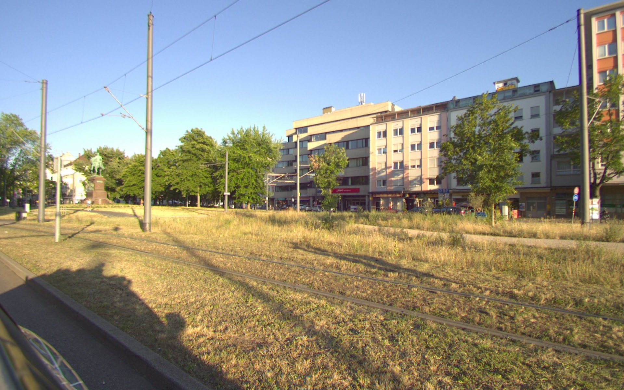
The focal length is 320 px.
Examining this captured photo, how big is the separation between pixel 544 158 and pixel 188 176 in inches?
2321

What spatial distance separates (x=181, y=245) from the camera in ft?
39.1

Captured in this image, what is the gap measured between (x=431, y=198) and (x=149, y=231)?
3769cm

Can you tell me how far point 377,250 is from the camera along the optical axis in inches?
425

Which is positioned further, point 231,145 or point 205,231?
point 231,145

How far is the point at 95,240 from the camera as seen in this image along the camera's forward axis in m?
14.0

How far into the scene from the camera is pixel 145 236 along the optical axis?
48.9 feet

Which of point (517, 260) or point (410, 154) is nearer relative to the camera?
point (517, 260)

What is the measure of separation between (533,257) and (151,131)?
17.3 m

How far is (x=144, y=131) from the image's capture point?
16.9 metres

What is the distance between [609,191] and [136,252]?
50.9 metres

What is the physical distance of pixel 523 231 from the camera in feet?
48.8

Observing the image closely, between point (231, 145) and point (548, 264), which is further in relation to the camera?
point (231, 145)

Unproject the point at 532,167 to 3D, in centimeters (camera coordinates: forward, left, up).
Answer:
(4436, -3086, 357)

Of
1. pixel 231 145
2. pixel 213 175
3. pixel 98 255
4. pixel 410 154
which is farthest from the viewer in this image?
pixel 213 175

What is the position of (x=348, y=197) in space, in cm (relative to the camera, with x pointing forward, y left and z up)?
(7809, -1006, -80)

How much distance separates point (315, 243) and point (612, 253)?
8.79 meters

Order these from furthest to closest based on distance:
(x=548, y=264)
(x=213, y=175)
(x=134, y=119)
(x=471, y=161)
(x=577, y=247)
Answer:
(x=213, y=175), (x=471, y=161), (x=134, y=119), (x=577, y=247), (x=548, y=264)

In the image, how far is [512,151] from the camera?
16.5 m

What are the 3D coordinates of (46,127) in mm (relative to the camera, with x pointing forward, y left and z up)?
(26090, 20989, 5175)

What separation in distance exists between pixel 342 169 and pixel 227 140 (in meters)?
47.8

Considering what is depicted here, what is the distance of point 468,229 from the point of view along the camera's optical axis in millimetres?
16979

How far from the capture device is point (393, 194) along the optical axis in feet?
190
